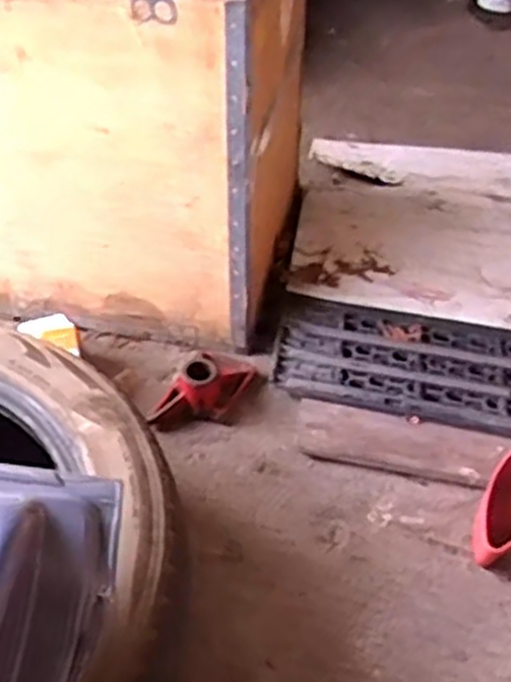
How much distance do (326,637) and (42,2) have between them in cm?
74.3

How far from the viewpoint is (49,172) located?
39.66 inches

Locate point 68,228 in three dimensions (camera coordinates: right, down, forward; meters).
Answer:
(-0.255, -0.154, 1.068)

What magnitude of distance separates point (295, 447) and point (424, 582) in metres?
0.224

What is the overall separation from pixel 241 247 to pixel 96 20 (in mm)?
330

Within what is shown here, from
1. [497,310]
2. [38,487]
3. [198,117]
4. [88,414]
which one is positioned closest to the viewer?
[38,487]

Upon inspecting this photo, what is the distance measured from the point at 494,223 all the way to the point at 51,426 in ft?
2.528

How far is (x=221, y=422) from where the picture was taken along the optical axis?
106.0 cm

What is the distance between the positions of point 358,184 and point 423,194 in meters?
0.130

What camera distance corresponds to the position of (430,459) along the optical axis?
1.014m

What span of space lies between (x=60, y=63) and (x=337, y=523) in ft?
2.048

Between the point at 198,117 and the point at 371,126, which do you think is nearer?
the point at 198,117

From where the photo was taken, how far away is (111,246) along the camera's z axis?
3.533ft

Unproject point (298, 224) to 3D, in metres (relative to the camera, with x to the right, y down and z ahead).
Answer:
(0.069, -0.194, 1.328)

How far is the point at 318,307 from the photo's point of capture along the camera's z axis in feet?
3.867

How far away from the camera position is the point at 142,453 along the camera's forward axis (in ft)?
2.535

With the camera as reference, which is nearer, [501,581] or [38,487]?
[38,487]

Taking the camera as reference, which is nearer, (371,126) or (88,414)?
(88,414)

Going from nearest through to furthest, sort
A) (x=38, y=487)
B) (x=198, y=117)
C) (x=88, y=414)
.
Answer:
(x=38, y=487)
(x=88, y=414)
(x=198, y=117)

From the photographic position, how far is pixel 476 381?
41.92 inches

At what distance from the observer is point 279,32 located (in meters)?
1.016

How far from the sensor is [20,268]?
1.140 m

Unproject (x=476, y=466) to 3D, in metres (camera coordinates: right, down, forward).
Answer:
(0.266, 0.150, 1.000)
